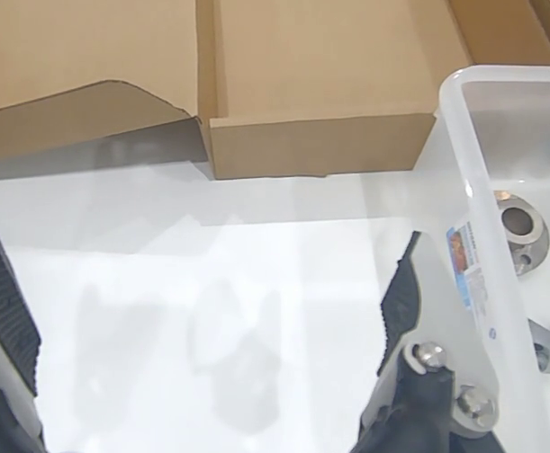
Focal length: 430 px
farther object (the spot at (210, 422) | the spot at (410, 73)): The spot at (410, 73).
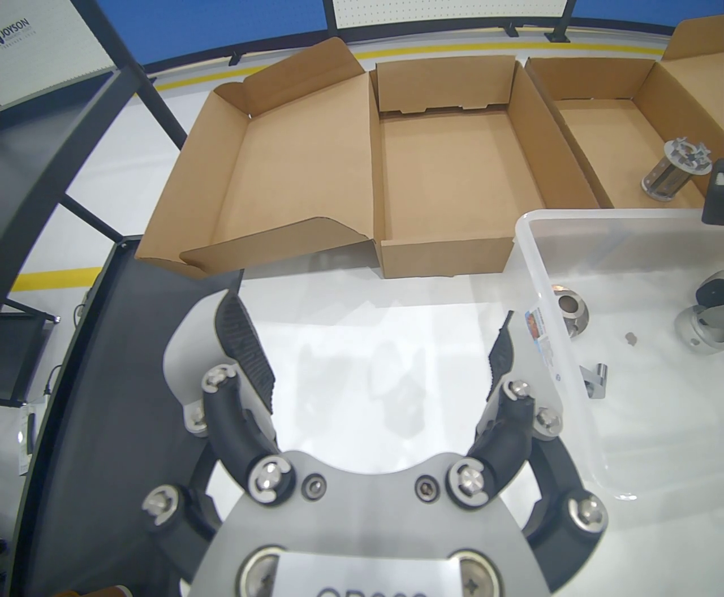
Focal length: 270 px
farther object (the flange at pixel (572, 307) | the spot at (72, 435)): The spot at (72, 435).
